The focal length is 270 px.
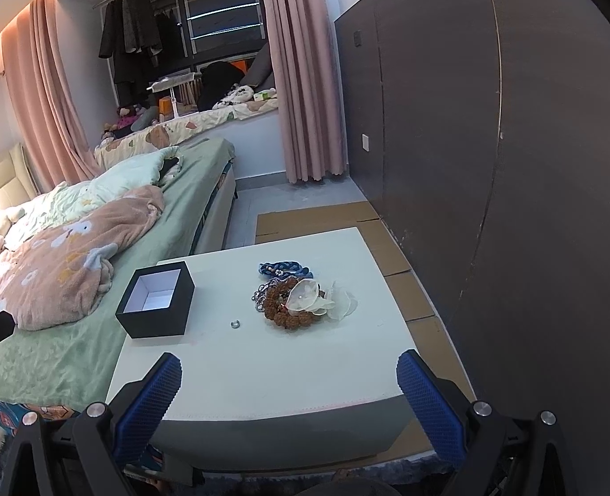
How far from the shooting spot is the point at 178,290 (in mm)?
392

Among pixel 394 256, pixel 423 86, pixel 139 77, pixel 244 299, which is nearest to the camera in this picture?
pixel 244 299

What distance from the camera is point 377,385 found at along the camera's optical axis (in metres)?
0.284

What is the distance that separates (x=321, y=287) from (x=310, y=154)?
1.536 m

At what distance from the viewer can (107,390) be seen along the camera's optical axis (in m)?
0.296

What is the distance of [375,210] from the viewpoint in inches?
61.08

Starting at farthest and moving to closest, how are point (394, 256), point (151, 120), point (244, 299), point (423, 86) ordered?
point (151, 120), point (394, 256), point (423, 86), point (244, 299)

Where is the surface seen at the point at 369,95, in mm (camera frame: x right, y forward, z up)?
(343, 1243, 804)

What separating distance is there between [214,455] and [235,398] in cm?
21.6

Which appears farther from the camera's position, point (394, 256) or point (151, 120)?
point (151, 120)

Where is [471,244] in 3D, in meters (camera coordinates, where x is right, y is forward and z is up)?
(0.476, 0.677, 0.021)

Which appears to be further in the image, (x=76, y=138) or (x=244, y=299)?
(x=76, y=138)

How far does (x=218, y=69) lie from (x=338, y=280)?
2.220 metres

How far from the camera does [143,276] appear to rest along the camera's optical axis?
44.4 cm

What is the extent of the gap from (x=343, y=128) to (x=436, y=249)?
1.247m

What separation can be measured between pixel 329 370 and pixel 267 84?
6.603 ft

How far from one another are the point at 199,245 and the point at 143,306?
0.526 metres

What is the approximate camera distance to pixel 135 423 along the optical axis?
0.059 meters

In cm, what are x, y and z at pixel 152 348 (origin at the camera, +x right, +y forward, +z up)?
(-23.9, 35.8, -15.4)

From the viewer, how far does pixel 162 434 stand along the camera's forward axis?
29.1cm

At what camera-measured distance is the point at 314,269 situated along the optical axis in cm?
47.9

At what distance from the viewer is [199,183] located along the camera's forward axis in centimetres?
103.6

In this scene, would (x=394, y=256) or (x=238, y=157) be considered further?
(x=238, y=157)
